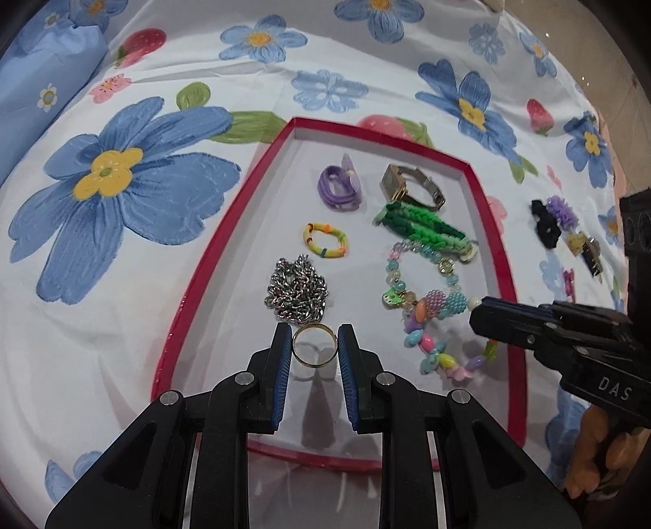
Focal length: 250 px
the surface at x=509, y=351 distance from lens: 132 mm
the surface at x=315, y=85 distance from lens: 299 mm
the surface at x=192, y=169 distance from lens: 191 mm
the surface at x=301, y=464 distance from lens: 98 mm
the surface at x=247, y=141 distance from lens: 225 mm
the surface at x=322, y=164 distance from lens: 232 mm
